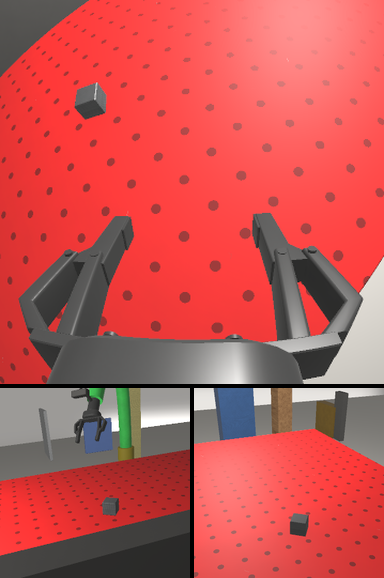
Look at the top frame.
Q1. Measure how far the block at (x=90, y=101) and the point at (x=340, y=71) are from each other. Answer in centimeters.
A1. 39.6 centimeters

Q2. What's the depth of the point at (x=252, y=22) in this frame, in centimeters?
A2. 41.9 centimeters

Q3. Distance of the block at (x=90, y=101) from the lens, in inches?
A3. 14.6 inches

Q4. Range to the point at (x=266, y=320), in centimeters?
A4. 26.7 centimeters

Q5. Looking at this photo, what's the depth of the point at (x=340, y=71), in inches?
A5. 13.8 inches

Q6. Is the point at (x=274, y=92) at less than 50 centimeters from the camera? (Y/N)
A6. Y

